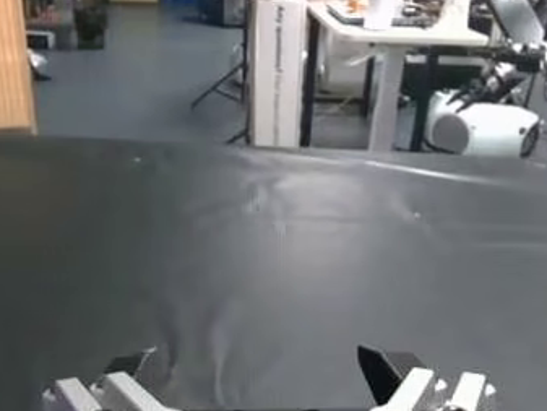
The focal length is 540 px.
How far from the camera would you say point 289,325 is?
339 millimetres

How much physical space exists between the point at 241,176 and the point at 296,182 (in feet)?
0.180

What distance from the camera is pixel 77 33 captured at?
4.766 metres

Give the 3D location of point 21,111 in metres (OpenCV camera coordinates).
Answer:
(-1.236, -0.461, 2.551)

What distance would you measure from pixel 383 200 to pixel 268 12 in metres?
0.817

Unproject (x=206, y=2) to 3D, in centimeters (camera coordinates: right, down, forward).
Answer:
(-79.3, -237.1, 632.6)

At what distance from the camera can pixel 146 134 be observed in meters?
2.929

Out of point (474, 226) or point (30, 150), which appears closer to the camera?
point (474, 226)

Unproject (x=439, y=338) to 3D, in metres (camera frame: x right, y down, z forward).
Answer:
(0.103, 0.084, 0.338)

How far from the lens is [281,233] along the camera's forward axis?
17.32 inches

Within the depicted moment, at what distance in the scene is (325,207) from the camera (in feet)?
1.593

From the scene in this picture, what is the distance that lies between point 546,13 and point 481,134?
0.610m

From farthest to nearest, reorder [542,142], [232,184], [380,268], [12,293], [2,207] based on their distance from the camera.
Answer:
[542,142] → [232,184] → [2,207] → [380,268] → [12,293]

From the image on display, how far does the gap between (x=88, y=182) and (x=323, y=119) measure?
110.69 inches

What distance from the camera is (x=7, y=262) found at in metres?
0.377

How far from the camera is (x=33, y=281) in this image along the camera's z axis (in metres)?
0.360

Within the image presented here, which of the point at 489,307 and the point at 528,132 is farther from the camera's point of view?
the point at 528,132

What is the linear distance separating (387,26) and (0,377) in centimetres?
123.0

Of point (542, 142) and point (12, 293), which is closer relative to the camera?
point (12, 293)

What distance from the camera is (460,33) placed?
4.273 ft

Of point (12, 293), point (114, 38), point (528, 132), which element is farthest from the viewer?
point (114, 38)

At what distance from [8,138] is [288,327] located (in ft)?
1.393

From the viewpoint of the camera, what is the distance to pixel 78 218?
1.449 feet
